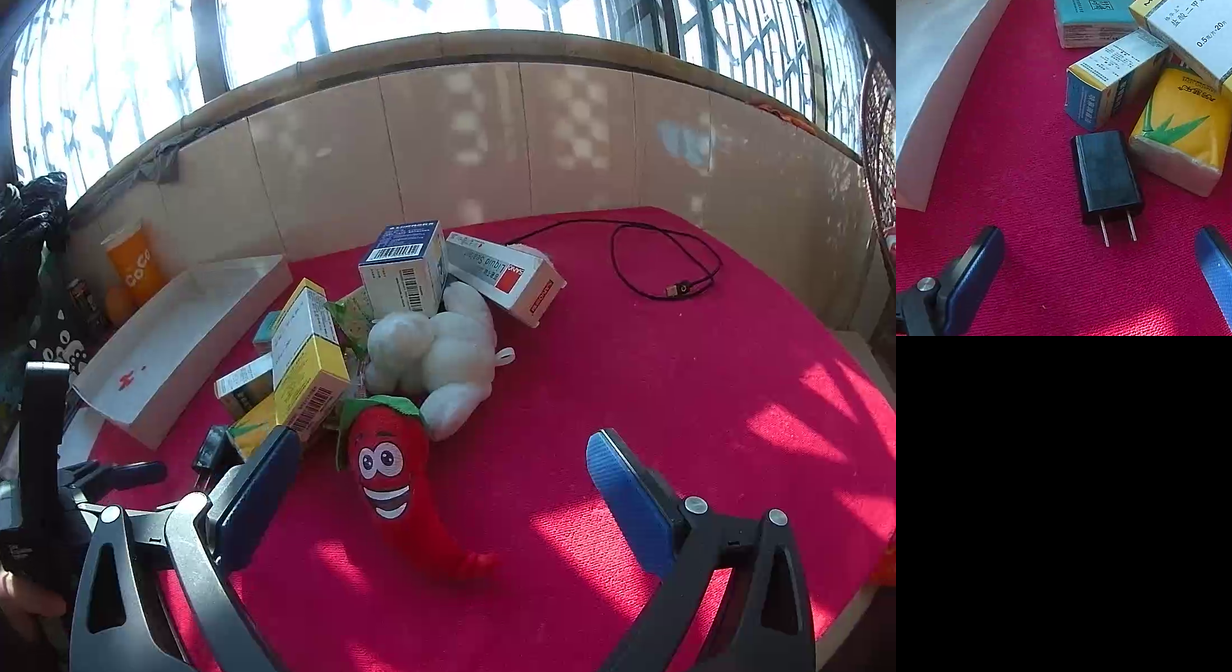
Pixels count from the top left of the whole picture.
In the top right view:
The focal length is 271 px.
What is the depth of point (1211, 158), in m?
0.127
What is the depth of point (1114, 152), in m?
0.133
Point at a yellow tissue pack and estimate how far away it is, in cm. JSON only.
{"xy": [1185, 130], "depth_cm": 13.4}
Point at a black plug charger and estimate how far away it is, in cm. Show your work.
Pixel: (1108, 177)
Opposite edges: (1079, 192), (1137, 183)
Span in pixels = √((1137 − 1079)² + (192 − 183)²) = 59 px
True span ≈ 2.7 cm
Depth = focal length × true span / span in pixels = 271 × 2.7 / 59 = 12.4 cm
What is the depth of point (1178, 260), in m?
0.126
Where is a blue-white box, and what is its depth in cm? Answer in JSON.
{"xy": [1112, 75], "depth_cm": 13.9}
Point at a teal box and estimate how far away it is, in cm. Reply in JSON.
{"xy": [1094, 18], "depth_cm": 18.7}
